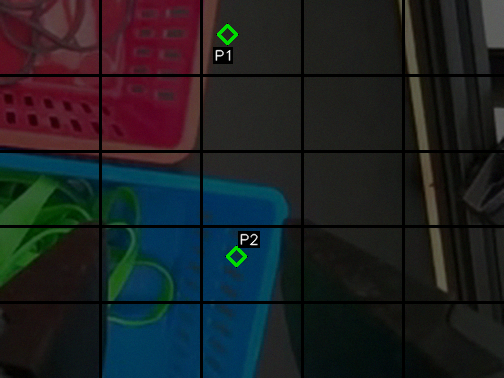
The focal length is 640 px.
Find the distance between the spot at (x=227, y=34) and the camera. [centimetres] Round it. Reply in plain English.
I'd say 26 cm.
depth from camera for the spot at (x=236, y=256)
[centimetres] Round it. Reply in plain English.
Estimated at 24 cm.
